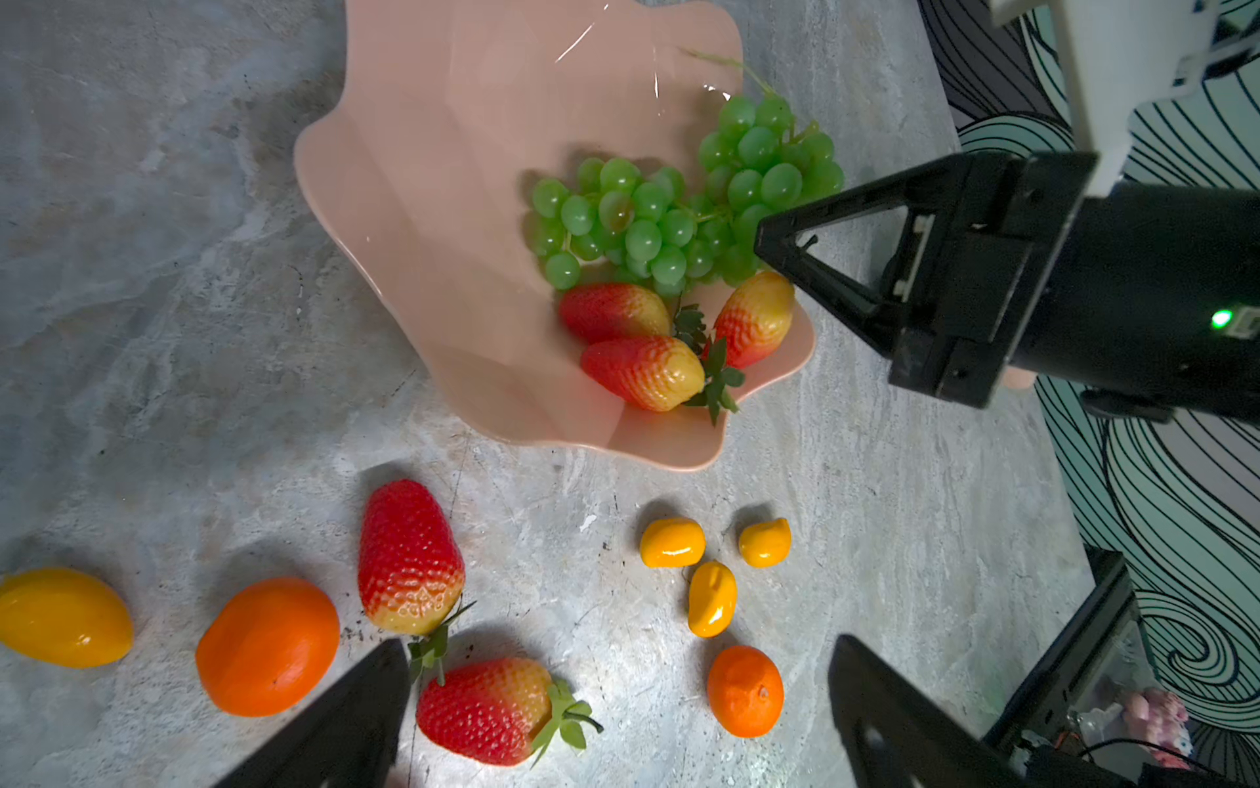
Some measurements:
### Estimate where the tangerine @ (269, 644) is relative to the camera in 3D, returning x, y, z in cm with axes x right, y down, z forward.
(-12.4, 8.0, 15.6)

